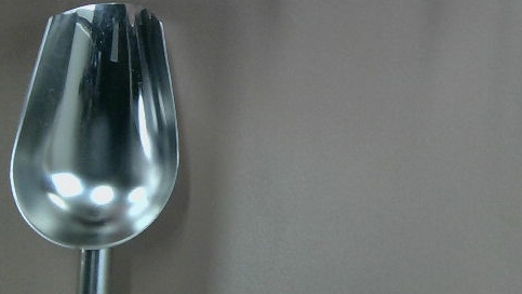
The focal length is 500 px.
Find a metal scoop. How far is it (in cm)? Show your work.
Pixel: (92, 139)
Edge pixels: (13, 147), (173, 187)
Span in the image = √((173 - 13)² + (187 - 147)²) = 165 px
Actual span ≈ 9.7 cm
Depth = focal length × actual span / span in the image = 500 × 9.7 / 165 = 29.4 cm
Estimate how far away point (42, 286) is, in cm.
33.6
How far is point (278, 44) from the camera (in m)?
0.332
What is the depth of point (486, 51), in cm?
33.6
